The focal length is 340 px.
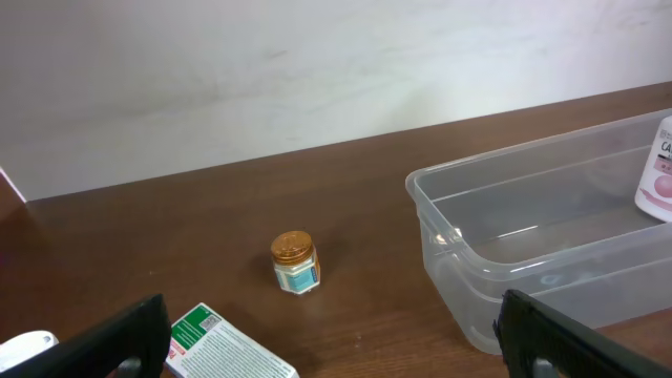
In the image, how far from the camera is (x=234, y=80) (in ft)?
1.851

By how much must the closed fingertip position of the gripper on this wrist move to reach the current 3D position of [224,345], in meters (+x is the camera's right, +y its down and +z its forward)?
(-0.089, 0.089, 0.171)

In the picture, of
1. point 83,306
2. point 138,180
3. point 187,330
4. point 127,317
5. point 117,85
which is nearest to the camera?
point 127,317

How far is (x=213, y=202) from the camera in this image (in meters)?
0.523

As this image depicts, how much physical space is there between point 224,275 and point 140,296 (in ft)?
0.303

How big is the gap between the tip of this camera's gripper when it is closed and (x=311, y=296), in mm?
247

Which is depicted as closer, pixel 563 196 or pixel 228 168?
pixel 563 196

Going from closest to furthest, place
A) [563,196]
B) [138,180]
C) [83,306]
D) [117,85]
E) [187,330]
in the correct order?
[187,330]
[563,196]
[83,306]
[117,85]
[138,180]

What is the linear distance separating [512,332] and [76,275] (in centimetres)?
50.4

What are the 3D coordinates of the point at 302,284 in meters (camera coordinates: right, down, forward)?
(-0.034, 0.090, 0.326)

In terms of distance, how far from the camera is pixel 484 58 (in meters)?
0.581

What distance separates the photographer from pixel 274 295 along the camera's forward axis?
1.116ft

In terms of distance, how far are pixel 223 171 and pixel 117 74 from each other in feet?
0.737

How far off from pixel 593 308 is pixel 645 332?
2.10 inches

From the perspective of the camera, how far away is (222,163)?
637 mm

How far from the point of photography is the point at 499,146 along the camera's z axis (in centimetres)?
52.8

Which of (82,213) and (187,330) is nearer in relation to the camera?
(187,330)

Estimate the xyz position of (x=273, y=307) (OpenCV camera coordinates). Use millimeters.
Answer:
(-62, 112, 327)

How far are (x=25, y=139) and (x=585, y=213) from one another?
84.1 centimetres

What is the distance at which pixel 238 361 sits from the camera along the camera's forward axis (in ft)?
0.833

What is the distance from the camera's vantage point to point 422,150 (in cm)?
55.6

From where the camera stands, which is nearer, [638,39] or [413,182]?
[413,182]

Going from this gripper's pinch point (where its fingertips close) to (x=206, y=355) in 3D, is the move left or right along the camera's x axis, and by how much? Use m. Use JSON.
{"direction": "left", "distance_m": 0.101}

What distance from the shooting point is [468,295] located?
22.0cm

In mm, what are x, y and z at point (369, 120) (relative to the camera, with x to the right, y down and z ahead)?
(56, -127, 620)

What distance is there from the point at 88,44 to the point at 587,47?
2.689 ft

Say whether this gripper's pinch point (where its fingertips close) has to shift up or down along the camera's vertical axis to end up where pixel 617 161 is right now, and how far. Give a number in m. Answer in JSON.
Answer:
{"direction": "up", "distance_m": 0.062}
